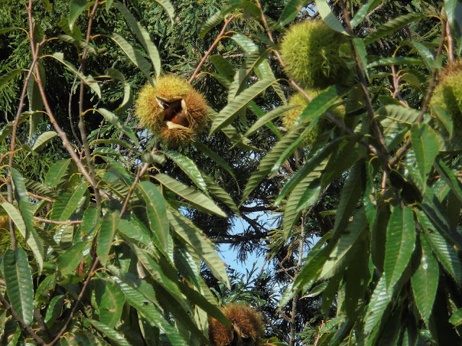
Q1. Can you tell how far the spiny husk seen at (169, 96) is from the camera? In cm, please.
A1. 107.1 cm

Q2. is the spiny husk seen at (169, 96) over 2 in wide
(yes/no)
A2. yes

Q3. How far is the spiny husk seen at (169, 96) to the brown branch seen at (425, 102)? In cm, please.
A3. 31.9 cm

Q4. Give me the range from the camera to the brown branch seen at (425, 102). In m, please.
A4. 0.909 m

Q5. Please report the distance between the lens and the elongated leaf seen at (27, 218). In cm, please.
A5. 97.0 cm

